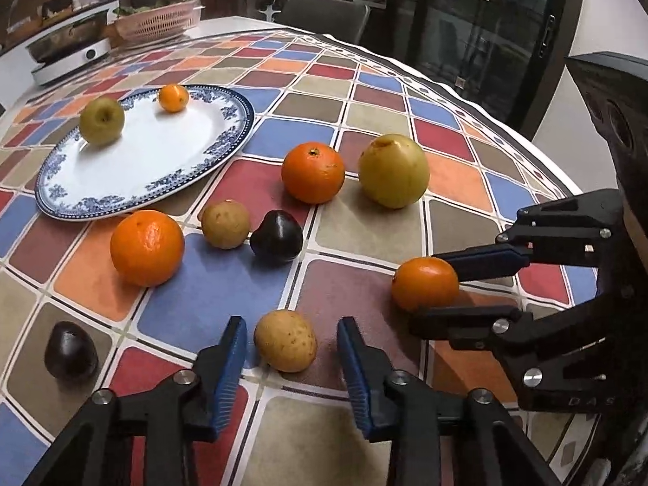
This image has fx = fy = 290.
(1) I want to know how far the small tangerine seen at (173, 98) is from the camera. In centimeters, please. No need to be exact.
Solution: Approx. 24 centimeters.
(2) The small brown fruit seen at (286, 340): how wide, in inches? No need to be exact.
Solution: Approx. 1 inch.
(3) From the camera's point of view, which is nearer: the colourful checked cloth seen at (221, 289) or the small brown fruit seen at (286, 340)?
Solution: The small brown fruit.
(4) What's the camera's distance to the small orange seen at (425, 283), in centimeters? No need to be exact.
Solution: Approx. 12 centimeters.
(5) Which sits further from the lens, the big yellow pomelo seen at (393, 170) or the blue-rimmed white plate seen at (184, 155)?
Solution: The blue-rimmed white plate.
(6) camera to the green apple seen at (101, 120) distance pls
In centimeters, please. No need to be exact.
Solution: Approx. 20 centimeters.
